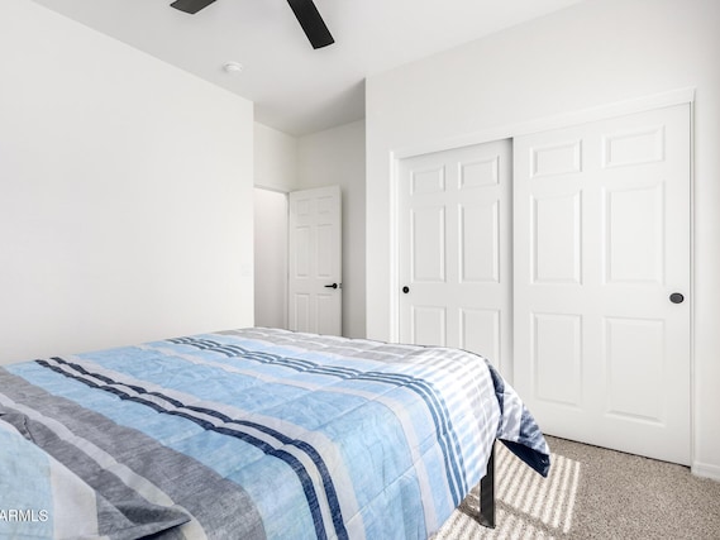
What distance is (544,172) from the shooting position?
2527 mm

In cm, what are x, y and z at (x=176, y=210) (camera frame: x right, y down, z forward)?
(-151, -49, 317)

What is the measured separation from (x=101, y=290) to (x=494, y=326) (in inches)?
110

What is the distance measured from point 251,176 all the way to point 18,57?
1.82 metres

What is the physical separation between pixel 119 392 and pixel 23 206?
1916mm

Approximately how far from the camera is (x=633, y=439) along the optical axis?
7.30 ft

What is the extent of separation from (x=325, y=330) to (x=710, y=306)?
11.0ft

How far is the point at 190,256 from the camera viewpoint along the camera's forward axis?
3259mm

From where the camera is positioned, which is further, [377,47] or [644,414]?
[377,47]

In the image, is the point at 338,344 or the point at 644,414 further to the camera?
the point at 644,414

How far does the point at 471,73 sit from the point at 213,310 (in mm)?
2861

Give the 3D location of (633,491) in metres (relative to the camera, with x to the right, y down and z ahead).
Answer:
(1.31, 1.06, 1.82)

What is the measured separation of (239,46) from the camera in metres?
2.88

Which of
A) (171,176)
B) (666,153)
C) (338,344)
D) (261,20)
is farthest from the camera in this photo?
(171,176)

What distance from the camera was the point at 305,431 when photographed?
83 centimetres

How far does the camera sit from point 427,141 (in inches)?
117

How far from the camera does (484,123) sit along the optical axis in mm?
2723

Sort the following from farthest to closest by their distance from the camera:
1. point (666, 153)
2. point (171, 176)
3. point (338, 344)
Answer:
point (171, 176) → point (666, 153) → point (338, 344)

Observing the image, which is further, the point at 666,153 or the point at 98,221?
the point at 98,221

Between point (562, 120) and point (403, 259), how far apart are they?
4.91ft

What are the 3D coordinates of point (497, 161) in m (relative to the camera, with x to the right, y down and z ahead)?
(1.00, -0.79, 2.76)

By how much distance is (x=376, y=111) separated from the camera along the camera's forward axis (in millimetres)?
3253

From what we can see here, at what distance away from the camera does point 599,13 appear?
7.60ft
